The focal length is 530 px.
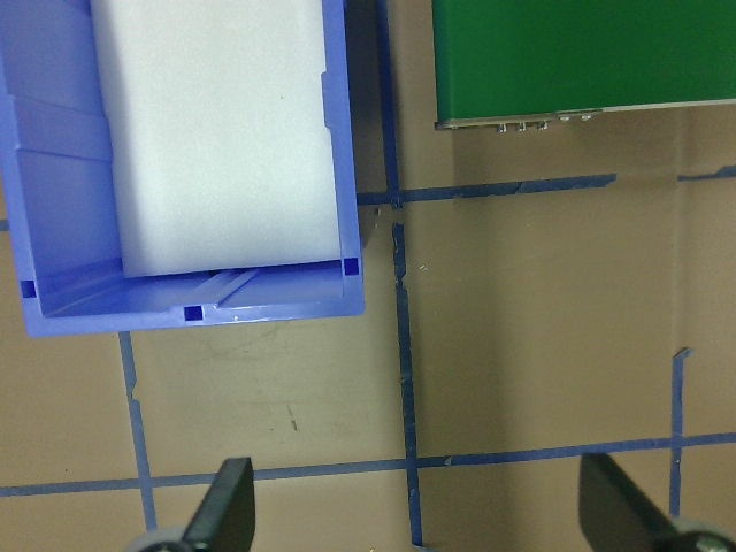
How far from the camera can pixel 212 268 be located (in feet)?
1.362

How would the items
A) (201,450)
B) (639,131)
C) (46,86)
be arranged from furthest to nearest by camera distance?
(201,450) > (639,131) > (46,86)

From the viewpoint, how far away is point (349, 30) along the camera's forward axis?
42.2 cm

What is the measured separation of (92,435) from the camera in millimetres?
478

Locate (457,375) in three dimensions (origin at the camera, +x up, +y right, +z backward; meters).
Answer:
(-0.087, 0.075, -0.469)

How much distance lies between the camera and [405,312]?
0.460m

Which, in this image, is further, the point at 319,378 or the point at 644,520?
the point at 319,378

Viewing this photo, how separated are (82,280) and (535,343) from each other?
0.359 metres

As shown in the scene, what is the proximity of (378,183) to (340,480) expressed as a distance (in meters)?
0.269

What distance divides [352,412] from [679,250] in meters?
0.314

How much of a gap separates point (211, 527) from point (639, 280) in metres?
0.437

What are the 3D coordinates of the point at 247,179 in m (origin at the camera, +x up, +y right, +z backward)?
(0.074, -0.095, -0.407)

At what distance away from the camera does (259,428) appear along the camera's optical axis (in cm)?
47.7

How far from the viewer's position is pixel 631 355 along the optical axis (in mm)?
467

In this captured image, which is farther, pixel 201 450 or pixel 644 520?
pixel 201 450

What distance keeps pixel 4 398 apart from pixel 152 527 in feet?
0.579

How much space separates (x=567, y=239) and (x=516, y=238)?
0.043m

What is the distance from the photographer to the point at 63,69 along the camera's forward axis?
13.91 inches

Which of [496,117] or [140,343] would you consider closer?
[496,117]

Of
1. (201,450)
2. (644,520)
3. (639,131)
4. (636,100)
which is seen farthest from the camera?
(201,450)

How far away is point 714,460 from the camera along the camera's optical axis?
0.483m

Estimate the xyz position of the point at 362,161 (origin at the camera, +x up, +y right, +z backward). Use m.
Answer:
(0.095, -0.008, -0.439)

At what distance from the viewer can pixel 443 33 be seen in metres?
0.360
